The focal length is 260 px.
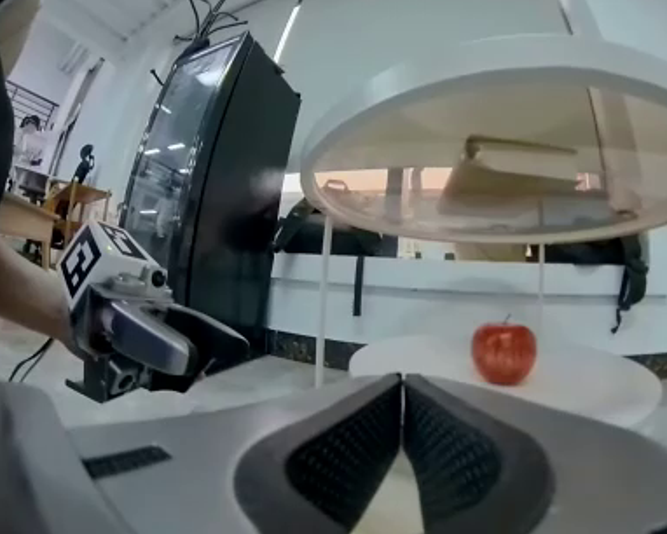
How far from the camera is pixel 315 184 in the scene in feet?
1.044

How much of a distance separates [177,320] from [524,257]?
2.972ft

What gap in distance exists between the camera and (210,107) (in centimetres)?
70.3

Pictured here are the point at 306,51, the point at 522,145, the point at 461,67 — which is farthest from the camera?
the point at 306,51

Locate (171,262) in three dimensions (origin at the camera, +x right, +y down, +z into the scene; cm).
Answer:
(-43.6, -0.6, 69.9)

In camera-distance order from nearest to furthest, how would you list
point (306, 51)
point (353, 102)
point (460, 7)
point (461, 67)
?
point (461, 67) → point (353, 102) → point (460, 7) → point (306, 51)

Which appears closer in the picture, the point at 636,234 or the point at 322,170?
the point at 322,170

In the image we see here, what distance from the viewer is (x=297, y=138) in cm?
128.9

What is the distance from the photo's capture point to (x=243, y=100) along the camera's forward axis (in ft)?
2.550

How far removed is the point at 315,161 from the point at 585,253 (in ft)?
2.602

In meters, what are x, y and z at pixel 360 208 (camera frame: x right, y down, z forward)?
(0.045, -0.102, 0.452)

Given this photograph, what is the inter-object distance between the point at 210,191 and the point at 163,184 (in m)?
0.162

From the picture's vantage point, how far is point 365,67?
1152 millimetres

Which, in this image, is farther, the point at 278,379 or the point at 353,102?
the point at 278,379

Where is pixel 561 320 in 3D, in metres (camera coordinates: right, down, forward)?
(0.667, 0.180, 0.599)

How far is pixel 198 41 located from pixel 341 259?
47.87 inches

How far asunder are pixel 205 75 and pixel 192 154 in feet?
0.991

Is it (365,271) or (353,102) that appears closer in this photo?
(353,102)

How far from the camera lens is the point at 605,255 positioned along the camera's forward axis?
511mm

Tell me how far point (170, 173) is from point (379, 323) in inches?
31.30

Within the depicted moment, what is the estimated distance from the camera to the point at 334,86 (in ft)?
4.012

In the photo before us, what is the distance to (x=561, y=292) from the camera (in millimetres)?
591

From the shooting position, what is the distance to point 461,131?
0.251 meters
